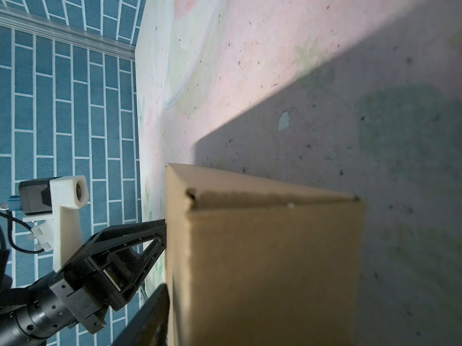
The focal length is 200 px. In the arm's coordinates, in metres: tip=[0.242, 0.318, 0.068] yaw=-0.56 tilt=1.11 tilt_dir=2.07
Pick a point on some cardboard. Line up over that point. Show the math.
Cardboard: at (297, 299)
Where the gripper would land: (299, 267)
Error right in the picture ≈ 0.034 m
Error up in the picture ≈ 0.011 m (measured parallel to the ground, though from here the point appears below the landing spot)
Picture right, in the arm's axes = (cos(yaw), sin(yaw)) = (cos(-0.56), sin(-0.56)) = (0.847, -0.531)
Picture up, in the arm's axes = (-sin(yaw), cos(yaw)) = (0.531, 0.847)
Move = error right × picture right + error up × picture up = 0.034 × (0.847, -0.531) + 0.011 × (0.531, 0.847) = (0.035, -0.009) m
Target = tip + move = (0.242, 0.318) + (0.035, -0.009) = (0.277, 0.309) m
Length of the move = √(0.035² + (-0.009)²) = 0.036 m
Lined up to begin with (within 0.02 m)? 0.036 ≥ 0.02, so no
